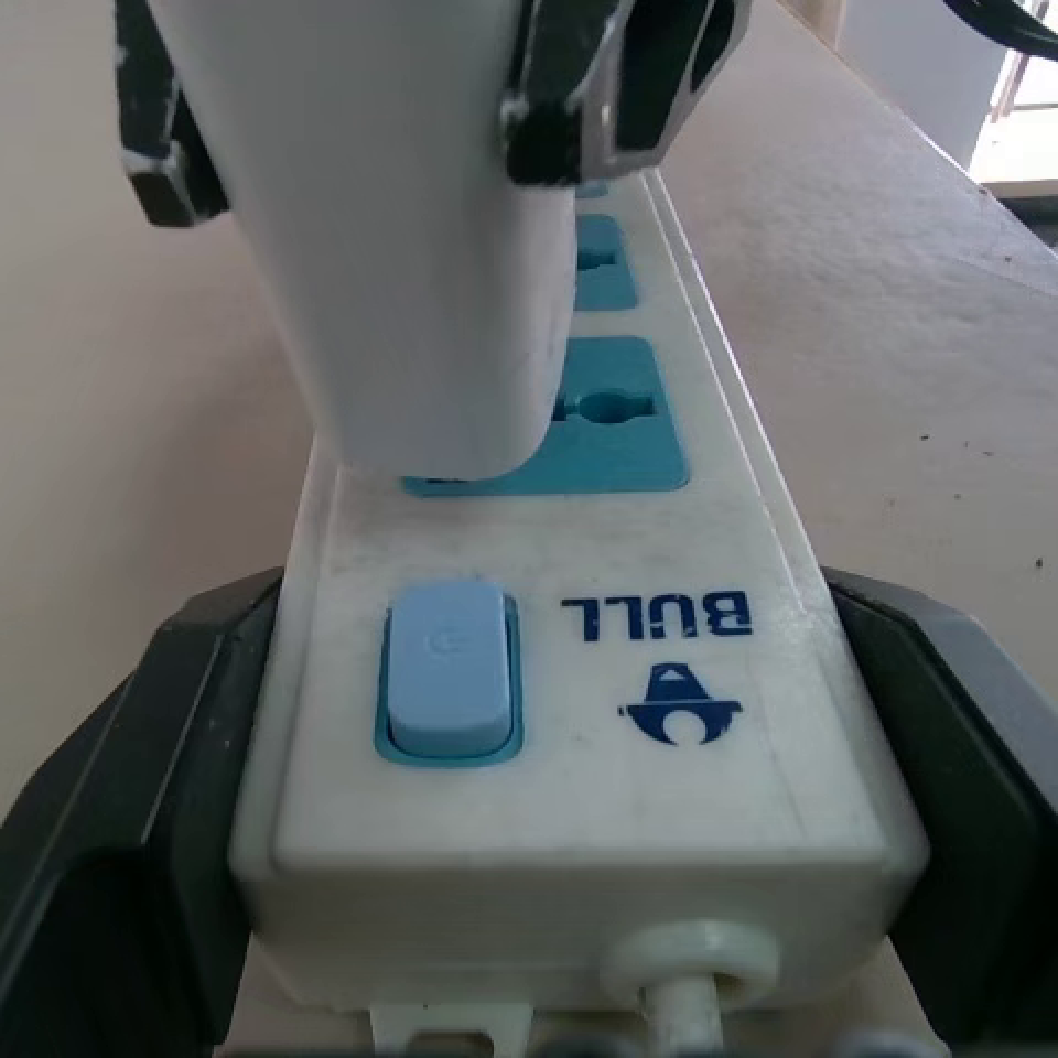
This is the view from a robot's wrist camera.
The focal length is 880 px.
To separate the long power strip at (691, 805) from the pale blue switch at (446, 666) by inserting the gripper between them, on which side of the long power strip at (691, 805) does it enter in the image, left or right? left
Taking x as the pixel column, increasing rightward, which object would argmax over x return: the long power strip at (691, 805) or the pale blue switch at (446, 666)? the long power strip
